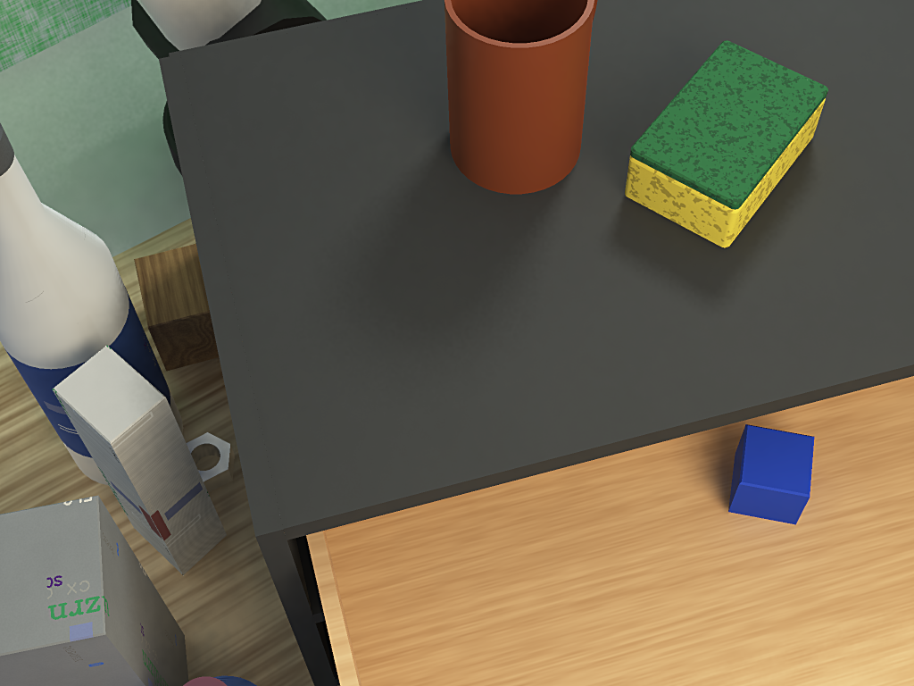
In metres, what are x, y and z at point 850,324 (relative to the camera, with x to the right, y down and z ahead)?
(0.192, -0.009, 0.602)

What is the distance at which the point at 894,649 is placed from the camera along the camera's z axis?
622 millimetres

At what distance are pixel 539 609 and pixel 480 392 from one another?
130 millimetres

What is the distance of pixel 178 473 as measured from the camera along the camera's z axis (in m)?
0.704

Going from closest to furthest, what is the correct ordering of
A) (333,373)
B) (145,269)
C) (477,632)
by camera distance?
(333,373)
(477,632)
(145,269)

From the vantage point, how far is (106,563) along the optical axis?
585 mm

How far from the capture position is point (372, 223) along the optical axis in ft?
2.106

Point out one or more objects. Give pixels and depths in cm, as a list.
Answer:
- sponge [724,142]: 61.7 cm
- block [771,474]: 63.6 cm

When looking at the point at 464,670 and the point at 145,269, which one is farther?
the point at 145,269

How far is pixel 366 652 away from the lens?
62.7 cm

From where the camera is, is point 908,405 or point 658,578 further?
point 908,405

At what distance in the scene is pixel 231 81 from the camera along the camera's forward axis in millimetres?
700

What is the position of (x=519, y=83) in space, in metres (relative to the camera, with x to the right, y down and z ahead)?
(0.029, -0.123, 0.582)

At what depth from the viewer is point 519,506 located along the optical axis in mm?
669

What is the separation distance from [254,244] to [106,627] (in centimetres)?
20.4

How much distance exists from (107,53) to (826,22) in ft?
1.999

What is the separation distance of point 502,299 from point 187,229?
399 mm

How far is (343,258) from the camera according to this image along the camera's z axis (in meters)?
0.630
